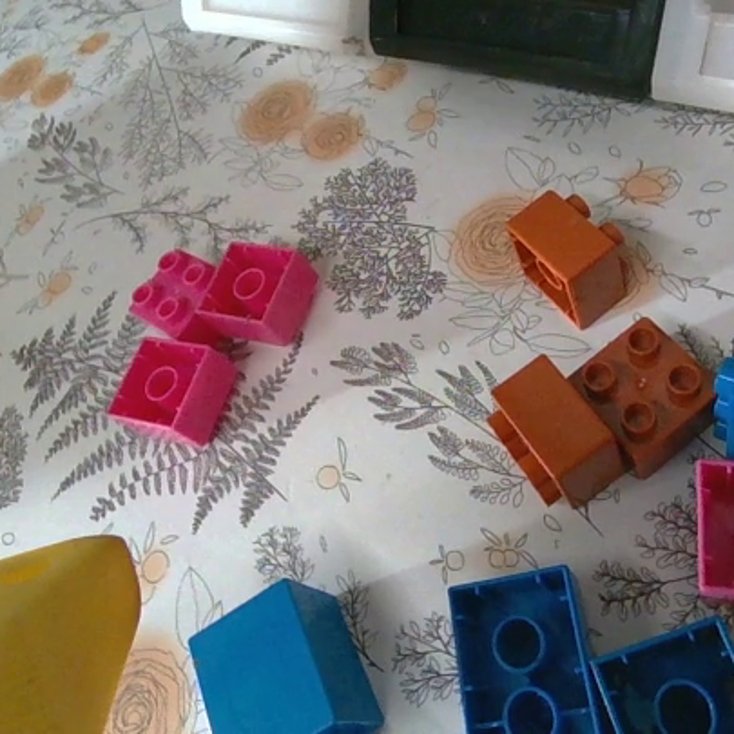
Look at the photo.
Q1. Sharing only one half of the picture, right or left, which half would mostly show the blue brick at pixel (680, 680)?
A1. Right

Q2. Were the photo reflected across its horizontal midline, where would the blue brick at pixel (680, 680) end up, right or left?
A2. Right

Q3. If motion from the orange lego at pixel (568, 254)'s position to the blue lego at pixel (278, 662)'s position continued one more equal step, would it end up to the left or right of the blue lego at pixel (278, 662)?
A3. Left

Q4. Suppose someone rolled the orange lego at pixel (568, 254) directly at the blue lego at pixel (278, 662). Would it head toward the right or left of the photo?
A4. Left

